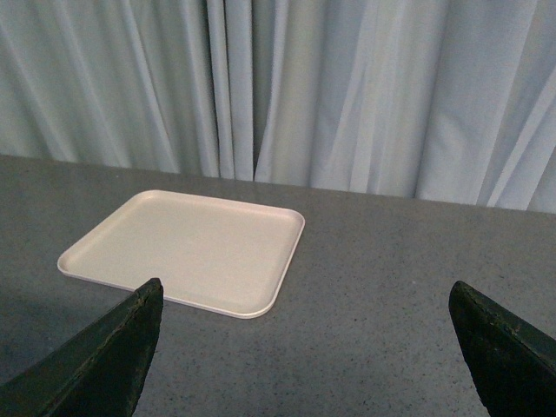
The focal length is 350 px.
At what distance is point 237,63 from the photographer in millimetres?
556

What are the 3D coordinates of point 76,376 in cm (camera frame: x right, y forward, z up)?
(-3.7, 6.3, -3.0)

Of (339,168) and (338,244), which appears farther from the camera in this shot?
(339,168)

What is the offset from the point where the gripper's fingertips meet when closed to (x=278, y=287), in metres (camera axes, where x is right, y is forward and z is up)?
(-0.008, 0.327, -0.070)

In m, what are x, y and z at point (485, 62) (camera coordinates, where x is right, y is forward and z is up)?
(0.277, 0.459, 0.202)

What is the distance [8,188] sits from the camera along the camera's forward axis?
680 millimetres

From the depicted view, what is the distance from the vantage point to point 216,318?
0.395 metres

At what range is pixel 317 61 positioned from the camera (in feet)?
1.786

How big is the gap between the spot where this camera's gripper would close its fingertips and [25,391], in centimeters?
6.6

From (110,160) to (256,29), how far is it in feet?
1.402

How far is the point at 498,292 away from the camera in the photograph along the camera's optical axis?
423 mm

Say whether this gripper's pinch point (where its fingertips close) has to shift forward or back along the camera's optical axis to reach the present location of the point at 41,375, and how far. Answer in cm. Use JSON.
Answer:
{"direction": "back", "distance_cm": 3.7}

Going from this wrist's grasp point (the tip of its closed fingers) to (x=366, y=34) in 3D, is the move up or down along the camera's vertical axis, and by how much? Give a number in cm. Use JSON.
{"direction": "up", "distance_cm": 27.2}

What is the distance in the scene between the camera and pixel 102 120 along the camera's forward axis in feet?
2.234

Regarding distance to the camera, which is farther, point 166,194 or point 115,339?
point 166,194

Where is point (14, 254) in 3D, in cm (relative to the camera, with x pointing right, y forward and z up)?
(-38.3, 49.7, -6.1)

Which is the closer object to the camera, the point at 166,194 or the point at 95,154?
the point at 166,194

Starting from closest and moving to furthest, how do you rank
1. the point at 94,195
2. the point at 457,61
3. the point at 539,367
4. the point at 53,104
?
the point at 539,367
the point at 457,61
the point at 94,195
the point at 53,104

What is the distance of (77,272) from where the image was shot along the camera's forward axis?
1.523 feet

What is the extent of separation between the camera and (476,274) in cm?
45.1

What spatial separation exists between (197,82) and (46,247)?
35.2 cm

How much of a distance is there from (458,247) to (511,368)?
476mm

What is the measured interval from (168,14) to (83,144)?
0.376 m

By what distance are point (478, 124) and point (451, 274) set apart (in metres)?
0.229

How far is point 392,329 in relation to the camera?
0.377m

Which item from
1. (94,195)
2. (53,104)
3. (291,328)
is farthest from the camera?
(53,104)

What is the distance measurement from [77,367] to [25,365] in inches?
14.98
